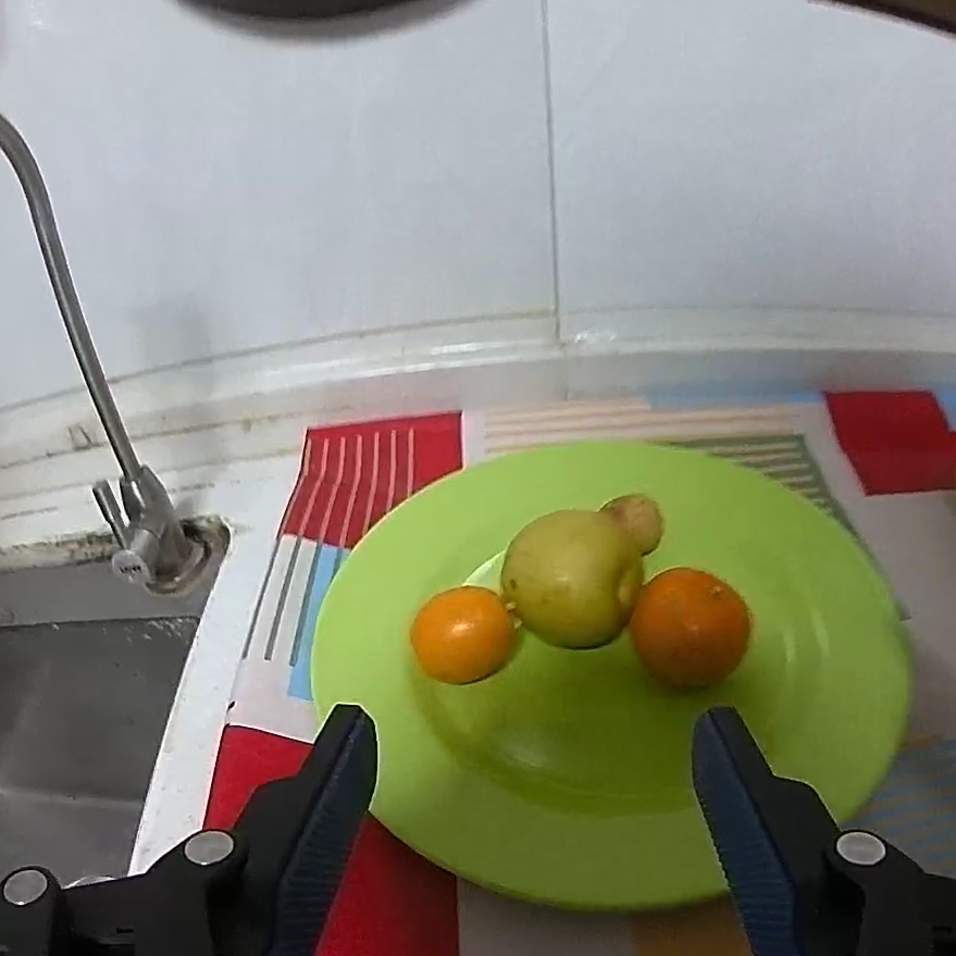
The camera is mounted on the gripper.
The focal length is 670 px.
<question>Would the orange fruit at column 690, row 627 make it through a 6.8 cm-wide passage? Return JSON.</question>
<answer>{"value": true}</answer>
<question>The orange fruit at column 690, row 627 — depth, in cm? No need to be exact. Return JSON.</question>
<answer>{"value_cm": 21}</answer>
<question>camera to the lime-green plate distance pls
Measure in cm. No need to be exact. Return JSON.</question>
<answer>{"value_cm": 21}</answer>
